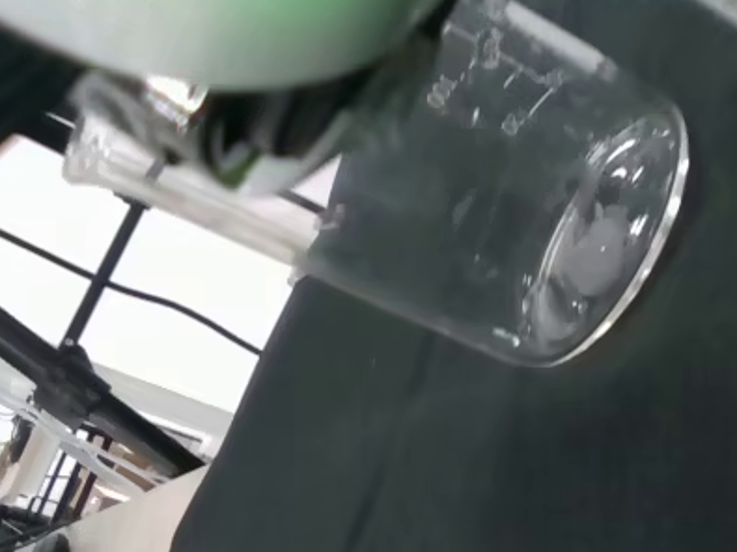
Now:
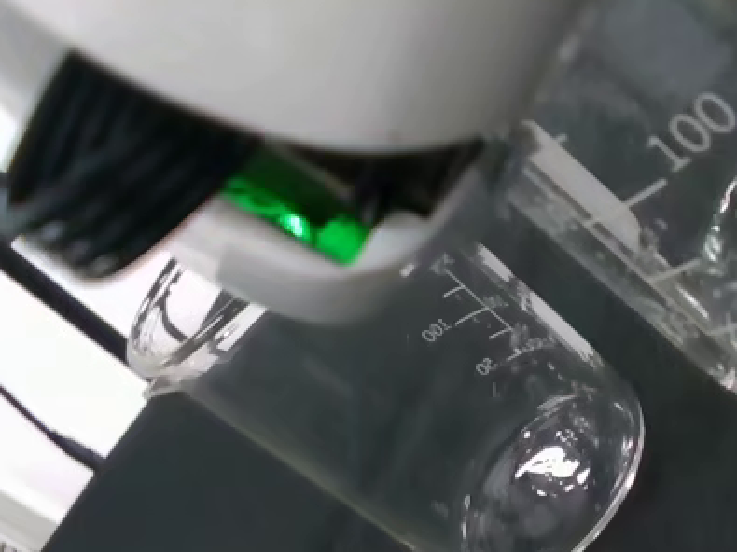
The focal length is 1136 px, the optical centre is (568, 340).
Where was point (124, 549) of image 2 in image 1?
[273, 428]
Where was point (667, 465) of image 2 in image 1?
[713, 171]
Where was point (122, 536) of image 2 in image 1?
[271, 417]
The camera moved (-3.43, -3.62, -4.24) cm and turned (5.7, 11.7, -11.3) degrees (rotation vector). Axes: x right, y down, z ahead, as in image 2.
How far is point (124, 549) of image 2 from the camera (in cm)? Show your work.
Match in image 1: (273, 428)
Lens distortion: small
Corrected for the turn = (273, 428) rotated by (-5.7, -11.7, 11.3) degrees = (-21, 465)
Shift in x = -21 − 124 = -145 px
Pixels from centre = -21 − 568 = -589 px
Depth = (focal length × move right − pixels from centre × move ahead) ÷ shift = (1136 × (-3.43) − (-589) × (-4.24)) ÷ (-145) = (-3896.48 − 2497.36) ÷ (-145) = -6393.84 ÷ (-145) = 44.1 cm
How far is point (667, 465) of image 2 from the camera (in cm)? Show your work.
Match in image 1: (713, 171)
Lens distortion: small
Corrected for the turn = (713, 171) rotated by (-5.7, -11.7, 11.3) degrees = (500, 294)
Shift in y = 294 − 465 = -171 px
Pixels from centre = 294 − 340 = -46 px
Depth = (focal length × move down − pixels from centre × move ahead) ÷ shift = (1136 × (-3.62) − (-46) × (-4.24)) ÷ (-171) = (-4112.32 − 195.04) ÷ (-171) = -4307.36 ÷ (-171) = 25.2 cm
